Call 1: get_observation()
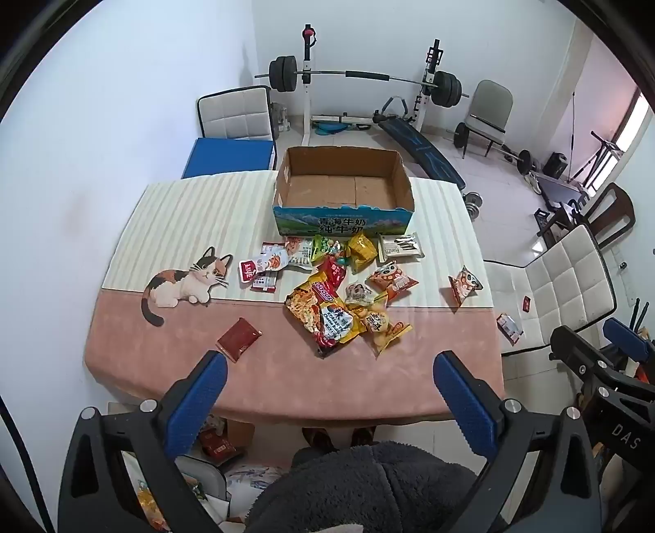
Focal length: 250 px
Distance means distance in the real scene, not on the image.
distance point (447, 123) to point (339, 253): 96.0 inches
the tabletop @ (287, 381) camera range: 19.8 inches
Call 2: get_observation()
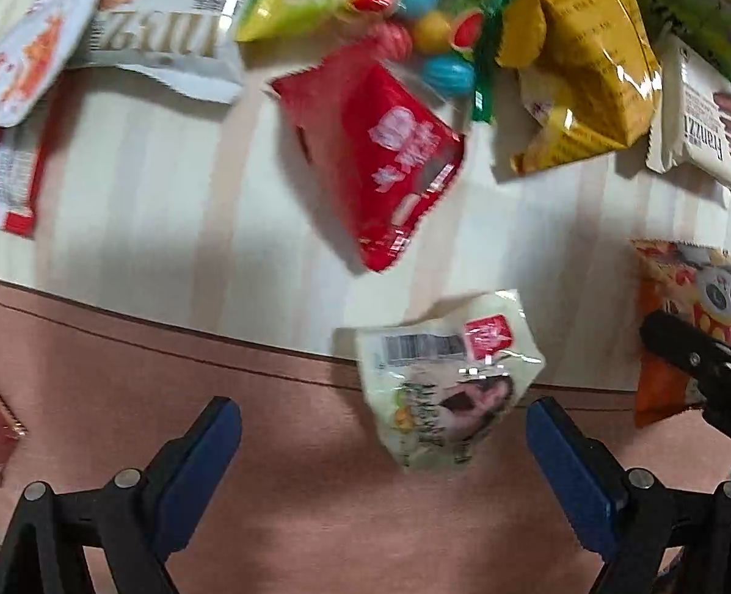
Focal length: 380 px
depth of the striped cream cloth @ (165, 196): 4.1 inches
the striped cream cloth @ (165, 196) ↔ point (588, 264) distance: 6.0 inches
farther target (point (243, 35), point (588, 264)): Point (588, 264)
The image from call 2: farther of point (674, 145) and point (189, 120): Point (674, 145)
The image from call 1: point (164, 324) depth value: 21.6 inches
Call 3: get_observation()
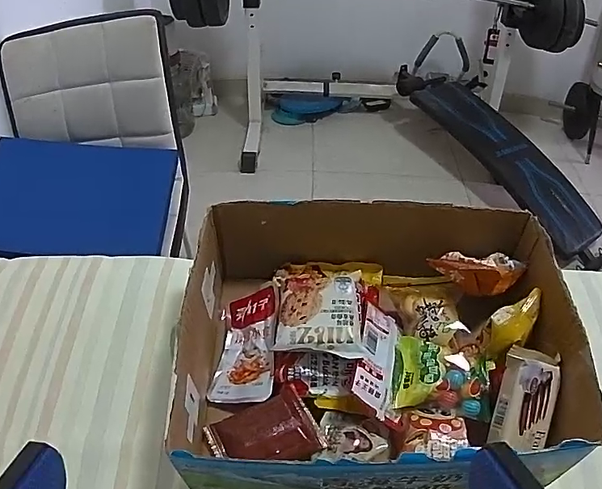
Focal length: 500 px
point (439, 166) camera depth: 75.8 inches
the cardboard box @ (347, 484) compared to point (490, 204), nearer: The cardboard box @ (347, 484)
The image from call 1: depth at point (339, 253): 24.8 inches
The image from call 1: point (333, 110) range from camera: 80.9 inches
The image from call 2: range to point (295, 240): 4.4 inches
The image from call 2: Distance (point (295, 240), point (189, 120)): 2.1 inches
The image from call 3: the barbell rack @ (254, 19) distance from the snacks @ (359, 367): 64.7 inches
